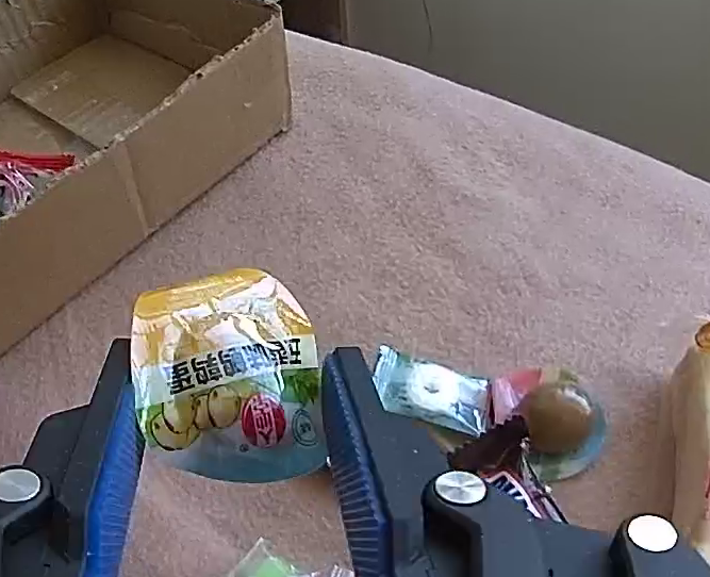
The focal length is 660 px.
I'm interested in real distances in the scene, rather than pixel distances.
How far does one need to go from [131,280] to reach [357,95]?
0.153m

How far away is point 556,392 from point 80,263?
0.608 feet

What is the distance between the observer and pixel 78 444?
0.086m

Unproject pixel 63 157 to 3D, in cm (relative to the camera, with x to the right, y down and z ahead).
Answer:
(-13.4, -6.0, 27.7)

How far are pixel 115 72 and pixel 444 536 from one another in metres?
0.340

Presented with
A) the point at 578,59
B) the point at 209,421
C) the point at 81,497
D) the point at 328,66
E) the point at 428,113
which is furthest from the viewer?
the point at 578,59

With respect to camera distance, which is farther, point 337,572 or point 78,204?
point 78,204

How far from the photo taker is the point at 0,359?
0.767ft

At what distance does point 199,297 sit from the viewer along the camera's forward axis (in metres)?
0.122

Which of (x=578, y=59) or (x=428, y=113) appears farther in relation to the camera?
(x=578, y=59)

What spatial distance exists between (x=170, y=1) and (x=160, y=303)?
0.873ft

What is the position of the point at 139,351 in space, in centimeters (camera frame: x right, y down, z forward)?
(-3.8, 1.2, 11.2)

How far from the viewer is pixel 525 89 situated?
2.402 feet

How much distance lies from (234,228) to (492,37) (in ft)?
1.781

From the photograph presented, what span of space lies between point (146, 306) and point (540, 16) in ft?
2.164

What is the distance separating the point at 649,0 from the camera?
0.579 m

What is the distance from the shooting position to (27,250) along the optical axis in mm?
213

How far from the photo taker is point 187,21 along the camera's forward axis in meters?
0.325

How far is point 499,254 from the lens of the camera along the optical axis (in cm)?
26.8

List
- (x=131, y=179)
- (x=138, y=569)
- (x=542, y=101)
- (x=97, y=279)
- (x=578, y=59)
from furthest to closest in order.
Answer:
(x=542, y=101)
(x=578, y=59)
(x=97, y=279)
(x=131, y=179)
(x=138, y=569)

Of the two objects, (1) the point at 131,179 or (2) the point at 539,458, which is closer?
(2) the point at 539,458

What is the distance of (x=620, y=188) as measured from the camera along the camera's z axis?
290 mm

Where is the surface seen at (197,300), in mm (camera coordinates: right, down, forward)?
(-29, 3, 121)
